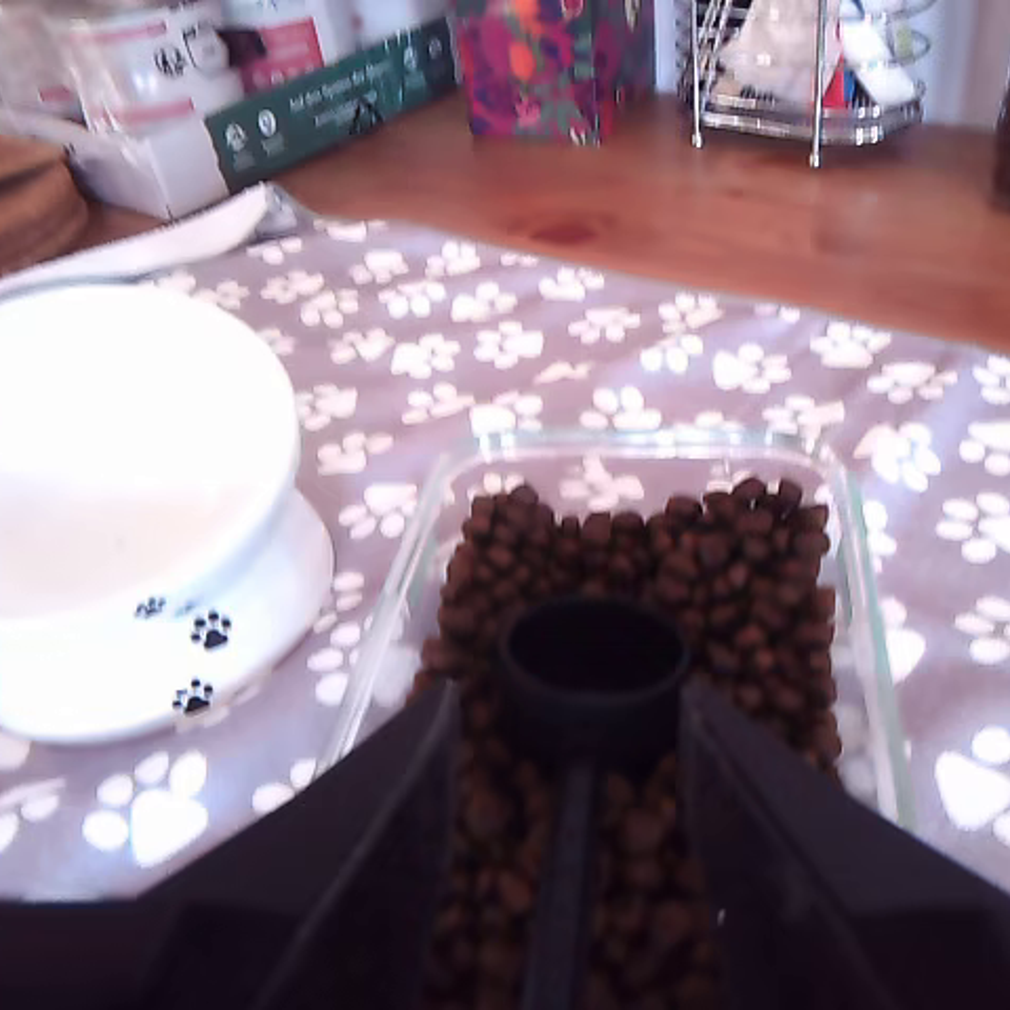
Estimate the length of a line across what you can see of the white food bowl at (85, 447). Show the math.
Physical size ≈ 15.0 cm
Opposite edges: (32, 294), (141, 731)
Size in pixels = √((141 − 32)² + (731 − 294)²) = 450 px
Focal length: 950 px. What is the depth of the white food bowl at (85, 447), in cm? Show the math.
Depth = focal length × physical size ÷ size in pixels = 950 × 15.0 ÷ 450 = 31.7 cm
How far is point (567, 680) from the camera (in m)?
0.235
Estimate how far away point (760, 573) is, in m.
0.253
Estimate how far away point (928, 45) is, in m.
0.538
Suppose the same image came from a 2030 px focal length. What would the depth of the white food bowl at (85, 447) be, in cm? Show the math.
Depth = focal length × physical size ÷ size in pixels = 2030 × 15.0 ÷ 450 = 67.7 cm
